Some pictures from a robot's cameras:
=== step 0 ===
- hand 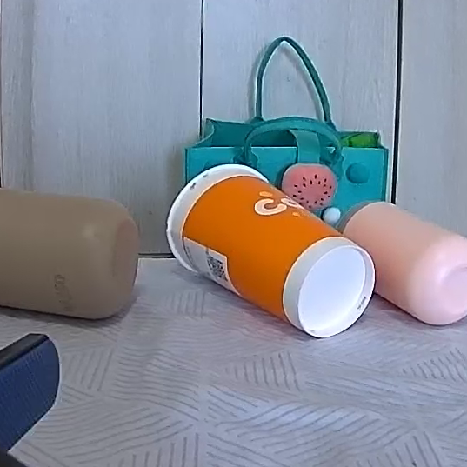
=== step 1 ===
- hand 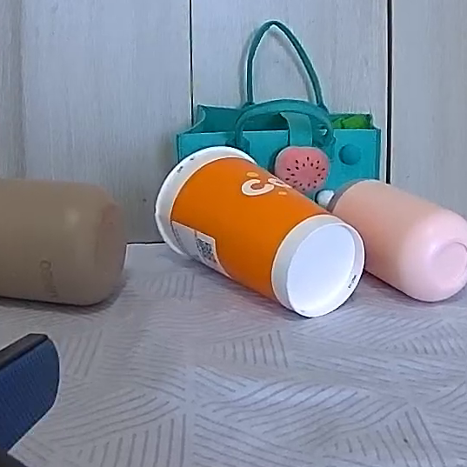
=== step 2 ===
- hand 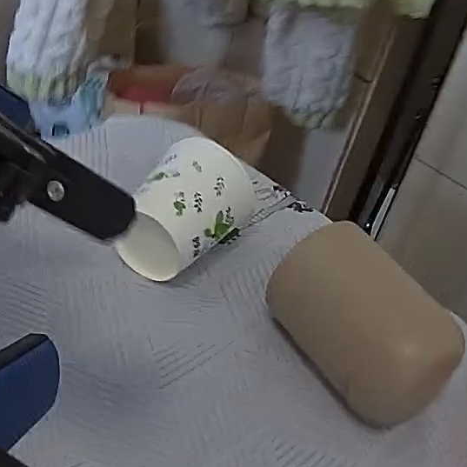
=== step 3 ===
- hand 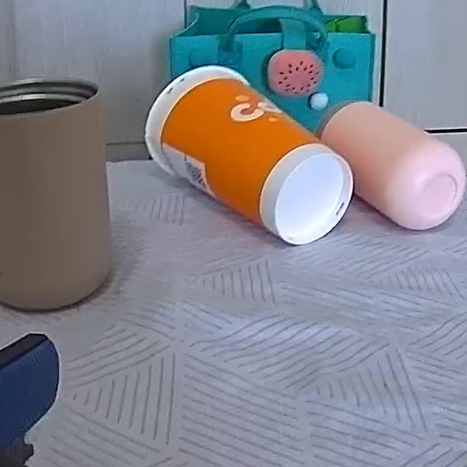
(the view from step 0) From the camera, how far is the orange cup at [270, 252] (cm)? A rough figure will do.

38 centimeters.

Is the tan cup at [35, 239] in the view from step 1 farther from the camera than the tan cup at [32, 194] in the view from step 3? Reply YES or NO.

YES.

